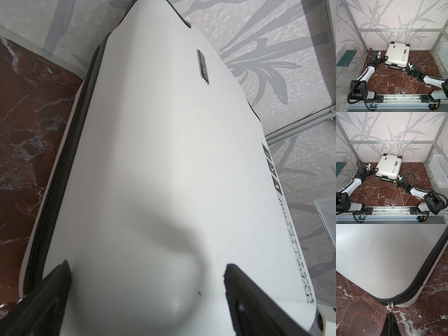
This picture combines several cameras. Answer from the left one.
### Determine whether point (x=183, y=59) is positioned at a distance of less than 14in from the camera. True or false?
True.

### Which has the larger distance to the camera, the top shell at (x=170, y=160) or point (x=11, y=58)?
point (x=11, y=58)

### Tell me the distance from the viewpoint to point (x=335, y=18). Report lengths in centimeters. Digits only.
40.3

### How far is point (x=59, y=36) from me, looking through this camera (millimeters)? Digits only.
332

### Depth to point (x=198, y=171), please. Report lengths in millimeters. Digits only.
133

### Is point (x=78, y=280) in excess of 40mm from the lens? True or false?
True.

